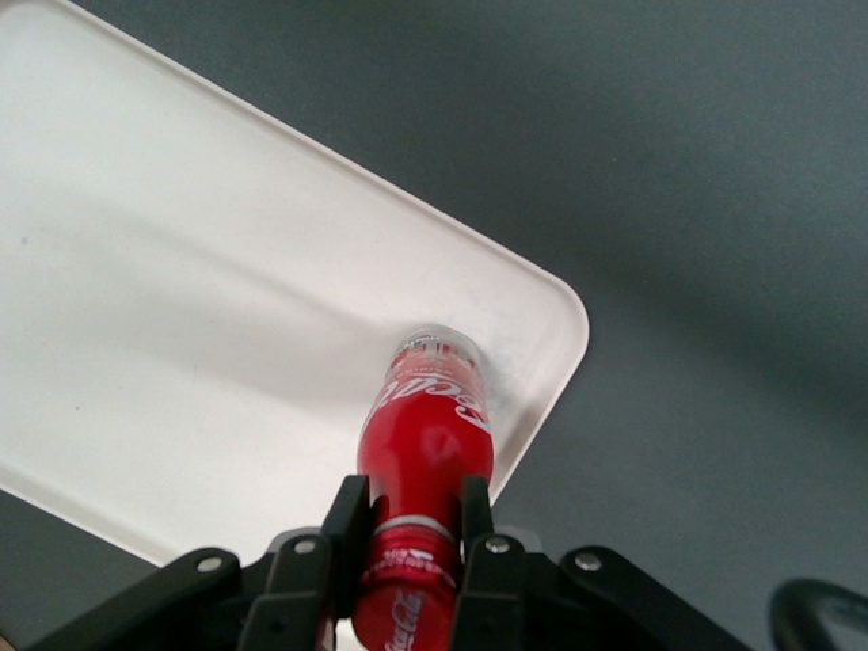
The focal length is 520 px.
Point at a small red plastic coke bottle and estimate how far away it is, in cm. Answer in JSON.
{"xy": [426, 437], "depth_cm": 16.5}
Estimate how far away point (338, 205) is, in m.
0.291
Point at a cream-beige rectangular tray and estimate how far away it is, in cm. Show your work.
Pixel: (214, 284)
Endpoints: (93, 530), (312, 141)
Span in pixels = √((312 - 93)² + (530 - 141)²) = 446 px
True span ≈ 27.2 cm
Distance = focal length · true span / span in pixels = 520 · 27.2 / 446 = 31.7 cm
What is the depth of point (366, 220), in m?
0.292
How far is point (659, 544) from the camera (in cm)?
32.4
